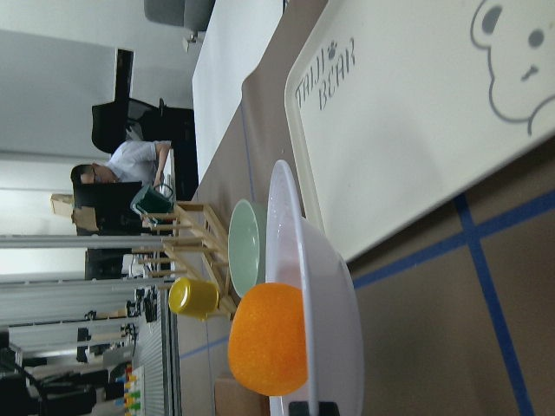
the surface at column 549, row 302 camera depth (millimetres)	230
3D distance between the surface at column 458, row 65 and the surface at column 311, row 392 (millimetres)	256
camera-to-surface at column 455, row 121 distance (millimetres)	291
